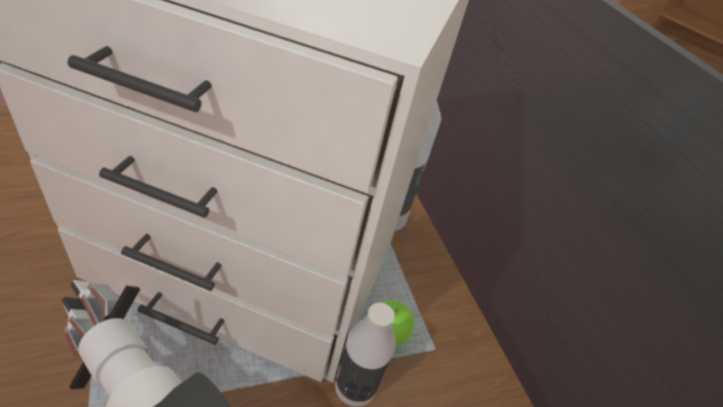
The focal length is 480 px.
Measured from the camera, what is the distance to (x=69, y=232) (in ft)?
2.085

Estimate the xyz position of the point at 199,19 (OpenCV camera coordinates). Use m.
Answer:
(-0.122, -0.138, 0.360)

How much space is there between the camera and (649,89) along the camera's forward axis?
712 mm

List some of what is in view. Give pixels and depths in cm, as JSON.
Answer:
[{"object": "bottle", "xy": [366, 356], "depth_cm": 56.6}]

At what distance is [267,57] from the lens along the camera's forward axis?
1.179ft

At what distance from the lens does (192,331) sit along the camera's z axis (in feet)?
2.032

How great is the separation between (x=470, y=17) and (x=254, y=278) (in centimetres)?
83.4

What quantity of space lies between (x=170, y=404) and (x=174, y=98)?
0.858 ft

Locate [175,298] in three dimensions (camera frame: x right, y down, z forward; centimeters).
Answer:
(-25.3, 12.9, 65.0)

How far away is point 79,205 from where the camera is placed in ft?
1.901

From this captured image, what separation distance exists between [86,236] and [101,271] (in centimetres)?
6.4

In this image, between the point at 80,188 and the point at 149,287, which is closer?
the point at 80,188

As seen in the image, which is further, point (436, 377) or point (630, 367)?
point (630, 367)

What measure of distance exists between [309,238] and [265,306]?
156mm

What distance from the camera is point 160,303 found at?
2.210ft

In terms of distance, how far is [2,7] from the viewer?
16.36 inches

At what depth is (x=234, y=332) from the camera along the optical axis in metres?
0.654

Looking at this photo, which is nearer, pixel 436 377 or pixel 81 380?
pixel 81 380
